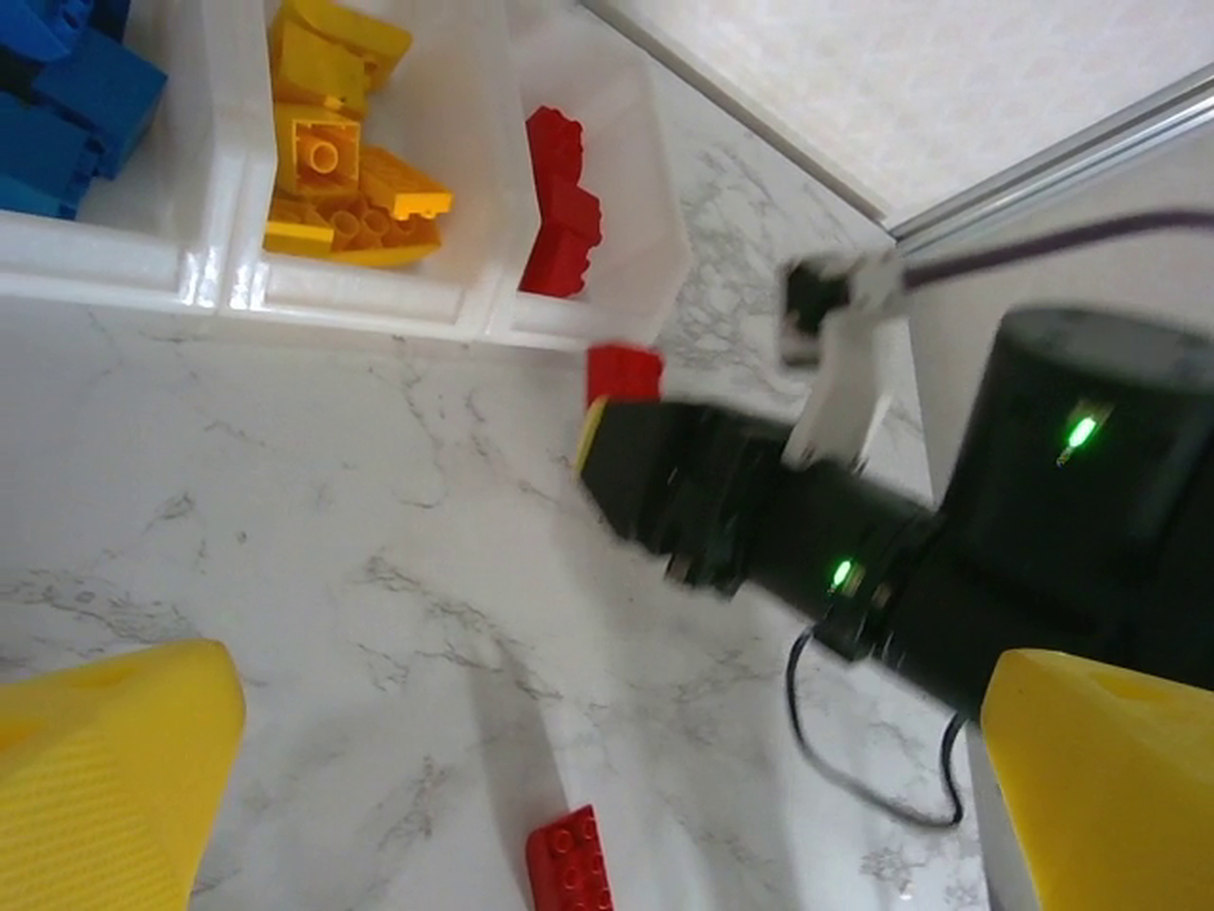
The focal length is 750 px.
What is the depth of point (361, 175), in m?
0.35
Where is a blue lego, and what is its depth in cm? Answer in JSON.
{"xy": [103, 90], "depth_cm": 28.2}
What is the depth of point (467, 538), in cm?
37.6
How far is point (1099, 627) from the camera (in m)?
0.19
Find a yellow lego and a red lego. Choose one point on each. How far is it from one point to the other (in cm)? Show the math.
Yellow lego: at (393, 185), depth ≈ 34.8 cm
Red lego: at (566, 868), depth ≈ 33.7 cm
Gap across the image ≈ 32.6 cm
Depth gap = 34.8 − 33.7 = 1.1 cm
Total distance = √(gap across the image² + depth gap²) = √(32.6² + 1.1²) = 32.6 cm
